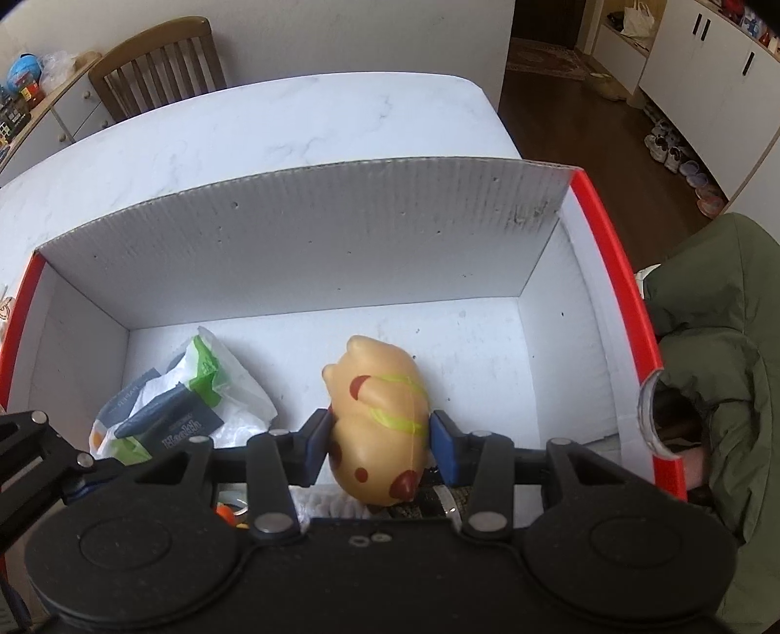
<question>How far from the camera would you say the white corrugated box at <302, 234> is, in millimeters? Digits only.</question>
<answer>159</answer>
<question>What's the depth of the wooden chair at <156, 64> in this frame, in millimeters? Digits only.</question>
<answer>716</answer>
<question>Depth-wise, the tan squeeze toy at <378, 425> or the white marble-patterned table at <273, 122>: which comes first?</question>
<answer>tan squeeze toy</answer>
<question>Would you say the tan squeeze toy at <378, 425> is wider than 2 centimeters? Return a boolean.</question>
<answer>True</answer>
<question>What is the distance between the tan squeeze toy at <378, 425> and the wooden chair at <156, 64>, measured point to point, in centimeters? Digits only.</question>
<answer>125.7</answer>
